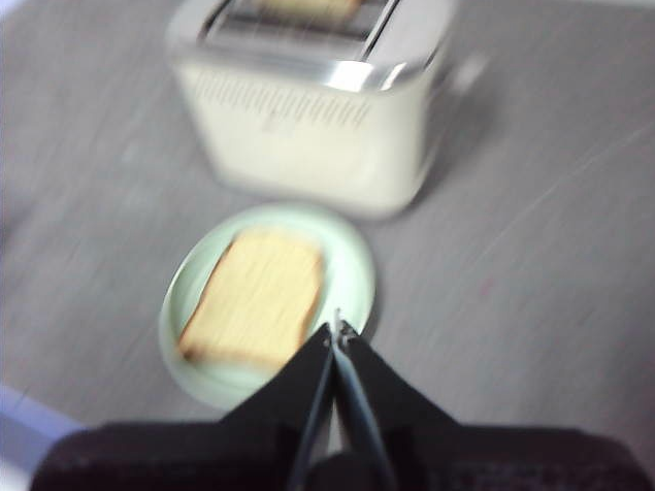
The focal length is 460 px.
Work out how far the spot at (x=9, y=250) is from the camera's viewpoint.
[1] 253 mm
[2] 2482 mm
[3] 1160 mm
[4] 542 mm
[4] 542 mm
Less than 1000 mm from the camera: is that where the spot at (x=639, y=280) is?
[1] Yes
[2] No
[1] Yes
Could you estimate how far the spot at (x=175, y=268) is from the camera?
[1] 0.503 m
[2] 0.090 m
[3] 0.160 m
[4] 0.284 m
[1] 0.503 m
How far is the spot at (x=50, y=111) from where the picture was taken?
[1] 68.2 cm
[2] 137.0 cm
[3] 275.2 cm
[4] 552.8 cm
[1] 68.2 cm
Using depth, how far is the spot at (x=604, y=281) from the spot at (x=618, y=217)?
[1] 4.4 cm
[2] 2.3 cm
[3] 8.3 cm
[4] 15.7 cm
[3] 8.3 cm
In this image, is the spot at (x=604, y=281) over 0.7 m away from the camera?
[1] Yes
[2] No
[2] No
